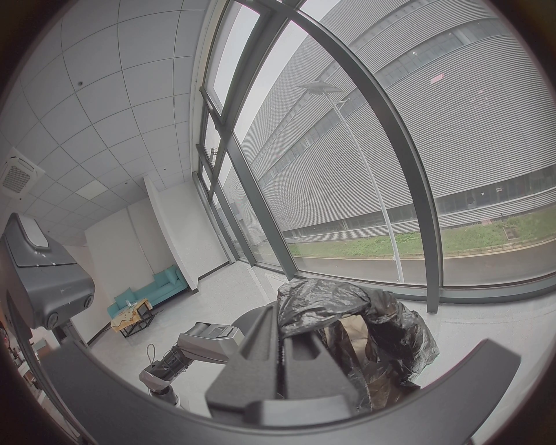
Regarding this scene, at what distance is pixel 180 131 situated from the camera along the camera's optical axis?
8.951 feet

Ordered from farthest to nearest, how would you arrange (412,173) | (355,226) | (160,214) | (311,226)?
(160,214) → (311,226) → (355,226) → (412,173)

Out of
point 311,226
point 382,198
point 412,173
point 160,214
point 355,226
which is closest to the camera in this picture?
point 412,173

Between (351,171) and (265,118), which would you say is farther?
(265,118)

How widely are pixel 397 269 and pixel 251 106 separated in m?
1.701

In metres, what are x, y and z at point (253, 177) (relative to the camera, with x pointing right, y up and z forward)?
(-0.275, 0.506, 1.626)

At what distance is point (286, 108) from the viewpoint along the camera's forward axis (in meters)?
0.887

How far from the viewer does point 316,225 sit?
3.890 feet

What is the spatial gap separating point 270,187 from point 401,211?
1.124 m

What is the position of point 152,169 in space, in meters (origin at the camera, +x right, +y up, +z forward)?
(-3.705, 1.577, 3.512)

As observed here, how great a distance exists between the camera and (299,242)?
146.8cm

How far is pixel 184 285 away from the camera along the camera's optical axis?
14.300ft

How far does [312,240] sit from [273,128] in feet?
3.230

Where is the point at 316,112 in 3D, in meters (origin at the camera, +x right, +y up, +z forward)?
(0.225, 0.649, 0.745)

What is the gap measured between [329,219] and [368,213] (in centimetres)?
30.6

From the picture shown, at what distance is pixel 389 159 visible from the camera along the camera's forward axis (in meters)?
0.572

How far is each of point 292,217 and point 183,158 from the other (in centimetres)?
416.7

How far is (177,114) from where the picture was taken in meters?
2.236

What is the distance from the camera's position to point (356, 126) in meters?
0.620

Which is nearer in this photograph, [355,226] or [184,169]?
[355,226]

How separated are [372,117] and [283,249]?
1.440 m

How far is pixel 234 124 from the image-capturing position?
1.439m
